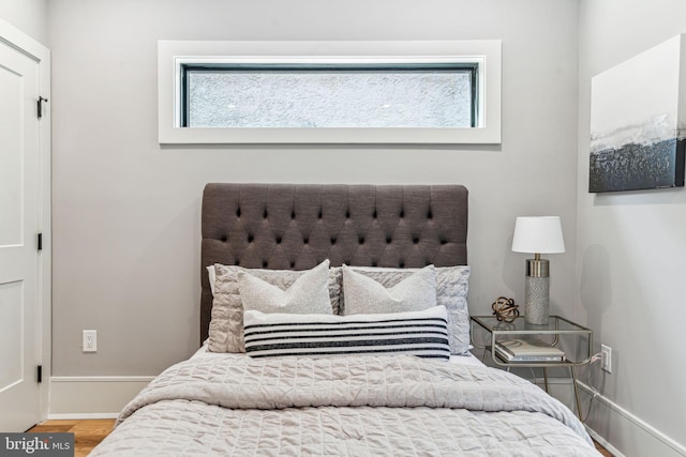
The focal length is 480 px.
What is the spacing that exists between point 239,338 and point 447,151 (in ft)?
5.26

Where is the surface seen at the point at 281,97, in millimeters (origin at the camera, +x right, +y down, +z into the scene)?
(-383, -813, 2992)

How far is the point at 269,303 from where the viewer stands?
227 centimetres

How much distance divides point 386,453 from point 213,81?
246 cm

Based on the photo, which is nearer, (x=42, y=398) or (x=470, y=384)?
(x=470, y=384)

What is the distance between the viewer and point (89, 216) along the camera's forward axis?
2881mm

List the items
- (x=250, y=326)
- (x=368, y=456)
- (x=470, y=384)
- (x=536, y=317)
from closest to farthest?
(x=368, y=456)
(x=470, y=384)
(x=250, y=326)
(x=536, y=317)

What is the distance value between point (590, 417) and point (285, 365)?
6.35ft

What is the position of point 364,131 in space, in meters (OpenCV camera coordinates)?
(0.13, -0.58, 2.86)

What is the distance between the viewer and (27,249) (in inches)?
106

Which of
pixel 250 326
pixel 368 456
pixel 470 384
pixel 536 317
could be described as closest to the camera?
pixel 368 456

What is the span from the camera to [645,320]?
7.47 feet

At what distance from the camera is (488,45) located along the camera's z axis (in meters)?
2.86

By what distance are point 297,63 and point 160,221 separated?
1259 millimetres

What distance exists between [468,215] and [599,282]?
796mm

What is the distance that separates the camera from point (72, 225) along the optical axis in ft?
9.46

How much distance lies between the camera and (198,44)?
285cm

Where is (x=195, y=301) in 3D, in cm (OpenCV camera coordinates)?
(-89, 44, 290)

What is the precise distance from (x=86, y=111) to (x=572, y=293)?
3.12 metres

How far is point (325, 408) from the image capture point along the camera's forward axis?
5.20 ft

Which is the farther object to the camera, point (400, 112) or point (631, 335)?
point (400, 112)

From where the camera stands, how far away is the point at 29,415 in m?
2.71

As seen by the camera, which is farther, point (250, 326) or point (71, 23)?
point (71, 23)
